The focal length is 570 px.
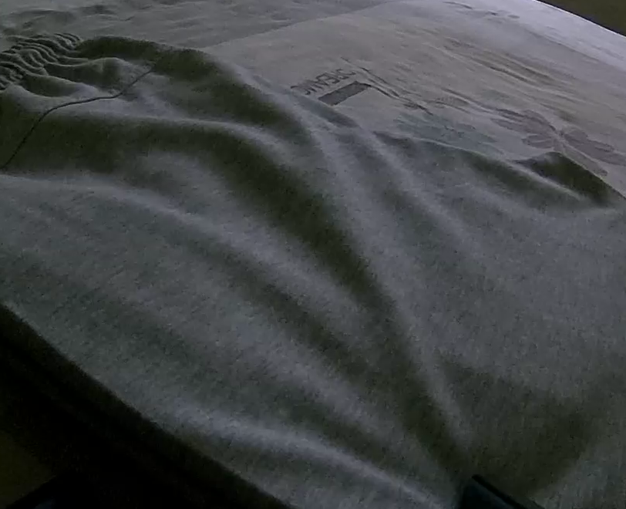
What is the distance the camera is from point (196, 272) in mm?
165

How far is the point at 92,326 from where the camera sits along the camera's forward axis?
0.140m

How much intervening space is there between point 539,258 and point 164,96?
0.191m

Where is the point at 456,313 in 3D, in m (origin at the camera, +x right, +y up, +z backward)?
(0.048, -0.019, -0.188)

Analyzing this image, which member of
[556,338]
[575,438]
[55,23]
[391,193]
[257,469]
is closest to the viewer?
[257,469]

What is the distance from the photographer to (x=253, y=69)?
0.413 m

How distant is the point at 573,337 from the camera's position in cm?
19.0

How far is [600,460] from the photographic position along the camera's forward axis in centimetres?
15.1

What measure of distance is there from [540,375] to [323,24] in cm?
48.1

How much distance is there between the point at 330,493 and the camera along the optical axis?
11.9cm

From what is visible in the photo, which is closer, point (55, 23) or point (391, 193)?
point (391, 193)

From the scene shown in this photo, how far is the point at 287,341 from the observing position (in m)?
0.156

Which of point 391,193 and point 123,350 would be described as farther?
point 391,193

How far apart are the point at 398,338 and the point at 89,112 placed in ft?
0.539

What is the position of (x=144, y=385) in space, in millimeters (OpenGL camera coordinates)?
(-40, -31, -130)

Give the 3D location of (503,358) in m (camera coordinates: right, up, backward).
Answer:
(0.061, -0.032, -0.175)

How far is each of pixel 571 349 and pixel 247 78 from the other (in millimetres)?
199

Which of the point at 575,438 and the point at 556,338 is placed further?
the point at 556,338

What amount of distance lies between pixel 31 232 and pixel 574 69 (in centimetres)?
65.7

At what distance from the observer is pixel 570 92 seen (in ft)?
1.724

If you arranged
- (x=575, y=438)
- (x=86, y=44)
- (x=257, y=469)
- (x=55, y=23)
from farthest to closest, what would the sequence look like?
(x=55, y=23) > (x=86, y=44) > (x=575, y=438) > (x=257, y=469)

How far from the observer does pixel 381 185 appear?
24.1 centimetres

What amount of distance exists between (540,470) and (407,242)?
9.8cm
